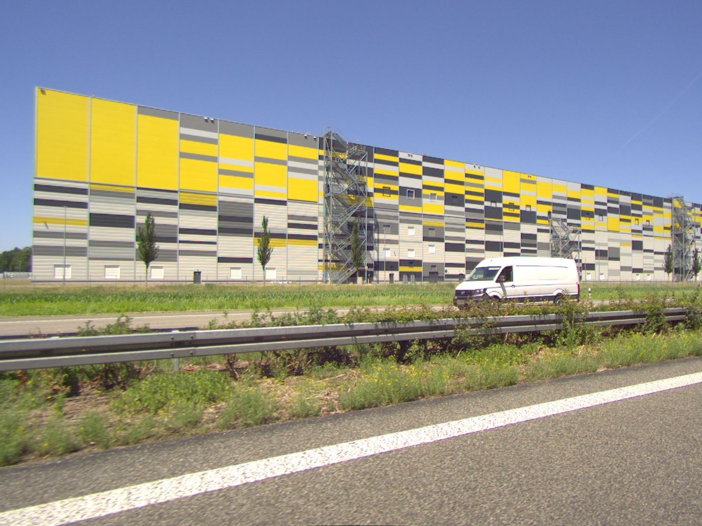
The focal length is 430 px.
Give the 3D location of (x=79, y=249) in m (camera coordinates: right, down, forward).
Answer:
(-41.30, -1.98, 66.75)

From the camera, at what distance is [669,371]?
6.21 meters

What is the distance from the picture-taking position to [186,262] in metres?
73.9

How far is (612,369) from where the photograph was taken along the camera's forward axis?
6383 mm

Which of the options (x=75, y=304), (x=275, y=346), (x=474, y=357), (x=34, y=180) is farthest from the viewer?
(x=34, y=180)

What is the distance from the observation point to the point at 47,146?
65174 millimetres

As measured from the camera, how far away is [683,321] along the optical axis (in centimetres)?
1105

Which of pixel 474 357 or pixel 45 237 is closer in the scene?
pixel 474 357

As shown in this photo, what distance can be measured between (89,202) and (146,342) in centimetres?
7344

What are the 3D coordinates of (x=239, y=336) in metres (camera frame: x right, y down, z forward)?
(-1.47, 0.94, 5.73)

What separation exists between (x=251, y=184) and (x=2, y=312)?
63126 mm

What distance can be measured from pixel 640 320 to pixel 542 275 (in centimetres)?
1083

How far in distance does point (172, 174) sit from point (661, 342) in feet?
250

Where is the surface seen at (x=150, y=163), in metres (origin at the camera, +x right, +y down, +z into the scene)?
(-32.93, -15.71, 71.74)

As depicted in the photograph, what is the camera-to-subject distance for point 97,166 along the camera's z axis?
6816cm

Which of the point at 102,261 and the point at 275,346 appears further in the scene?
the point at 102,261

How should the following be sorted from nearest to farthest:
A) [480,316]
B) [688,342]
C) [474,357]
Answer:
[474,357] < [480,316] < [688,342]

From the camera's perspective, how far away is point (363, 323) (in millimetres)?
6529

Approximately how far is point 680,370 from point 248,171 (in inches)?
3097

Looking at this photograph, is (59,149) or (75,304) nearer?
(75,304)

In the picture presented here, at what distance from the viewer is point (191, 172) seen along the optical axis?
74.7 m

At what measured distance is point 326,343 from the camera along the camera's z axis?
6.53 metres

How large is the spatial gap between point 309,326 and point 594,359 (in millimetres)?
4726
